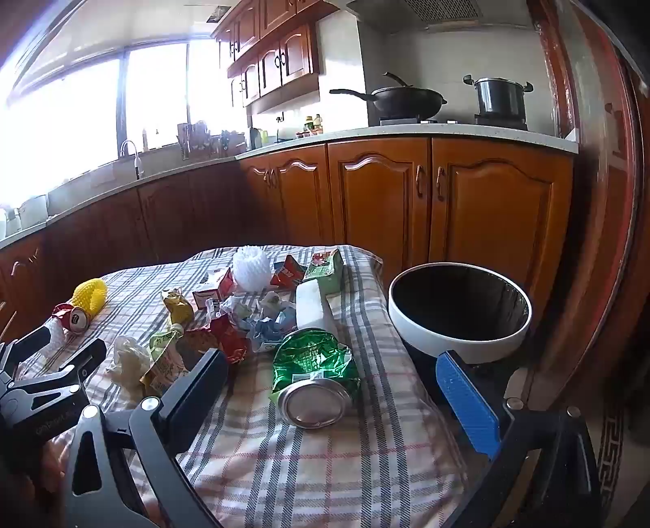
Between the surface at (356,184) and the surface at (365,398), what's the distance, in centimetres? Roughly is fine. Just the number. 85
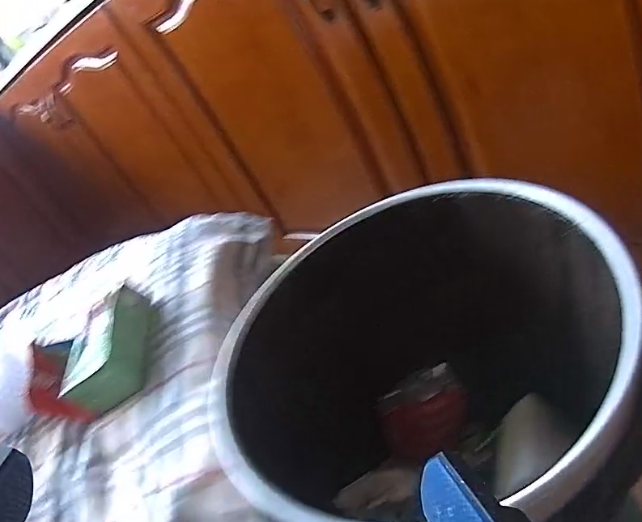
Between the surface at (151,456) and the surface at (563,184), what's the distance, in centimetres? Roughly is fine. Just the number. 64
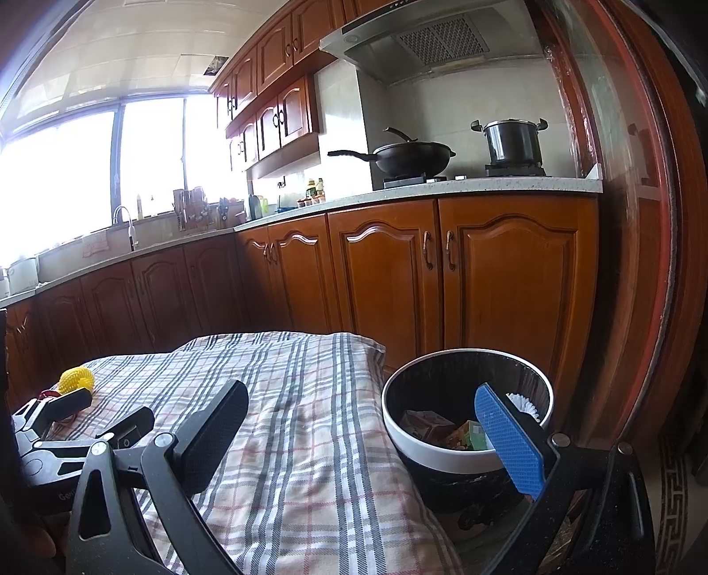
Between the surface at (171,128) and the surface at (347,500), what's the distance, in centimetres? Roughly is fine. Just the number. 273
